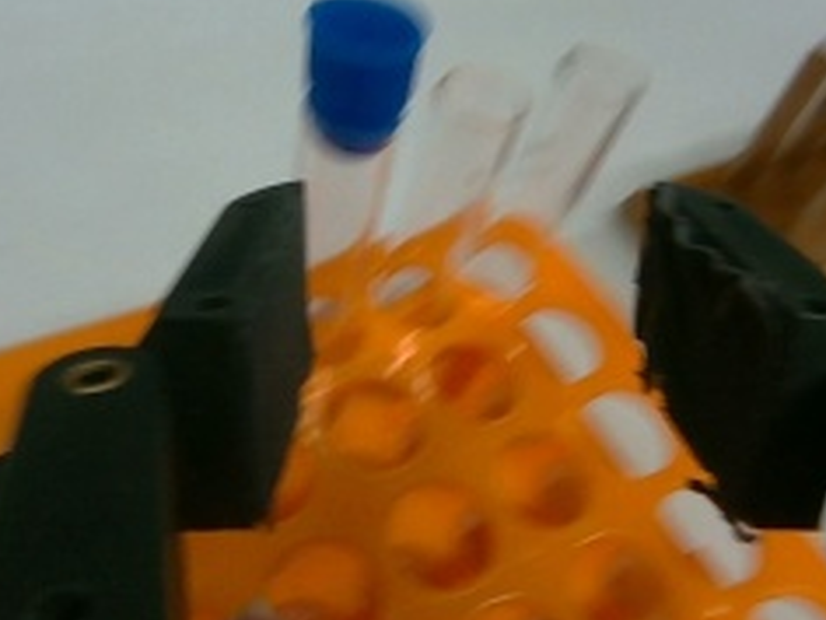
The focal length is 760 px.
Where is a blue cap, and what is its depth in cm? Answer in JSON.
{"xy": [365, 33], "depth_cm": 10.1}
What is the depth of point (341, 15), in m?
0.102
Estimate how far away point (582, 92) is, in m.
0.132
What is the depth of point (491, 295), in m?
0.164
